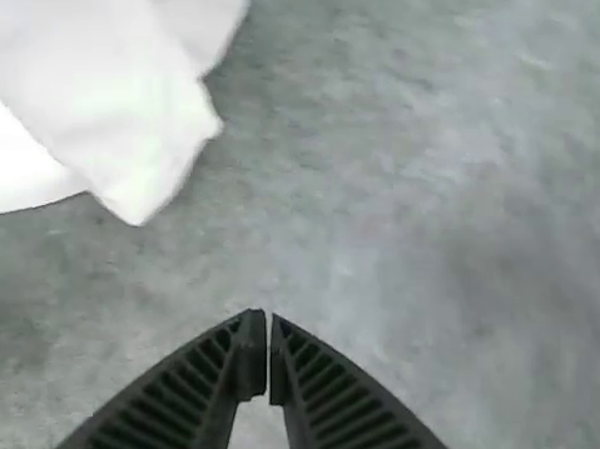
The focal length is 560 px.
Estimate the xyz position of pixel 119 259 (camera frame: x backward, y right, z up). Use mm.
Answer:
(-233, -74, -14)

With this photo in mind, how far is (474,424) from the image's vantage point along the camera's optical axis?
23.7cm

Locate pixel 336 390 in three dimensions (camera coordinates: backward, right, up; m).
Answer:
(-0.106, 0.007, -0.031)

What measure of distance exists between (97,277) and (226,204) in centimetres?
6.0

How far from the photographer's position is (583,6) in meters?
0.241

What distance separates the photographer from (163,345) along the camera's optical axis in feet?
0.767

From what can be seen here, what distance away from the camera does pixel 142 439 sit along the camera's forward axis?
0.295ft

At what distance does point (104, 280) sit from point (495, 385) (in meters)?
0.169

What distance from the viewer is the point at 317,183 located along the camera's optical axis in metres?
0.236

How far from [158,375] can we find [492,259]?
0.566 ft

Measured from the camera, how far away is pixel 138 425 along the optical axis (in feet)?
0.307

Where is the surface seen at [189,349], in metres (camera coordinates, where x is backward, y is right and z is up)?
(-0.114, -0.022, -0.025)

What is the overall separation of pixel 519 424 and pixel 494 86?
0.144 metres

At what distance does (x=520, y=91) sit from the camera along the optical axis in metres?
0.240

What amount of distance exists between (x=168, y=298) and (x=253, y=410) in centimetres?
5.9

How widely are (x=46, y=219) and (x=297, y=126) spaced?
109mm

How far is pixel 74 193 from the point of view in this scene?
0.232 meters

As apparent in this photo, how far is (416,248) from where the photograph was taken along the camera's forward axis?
9.35 inches
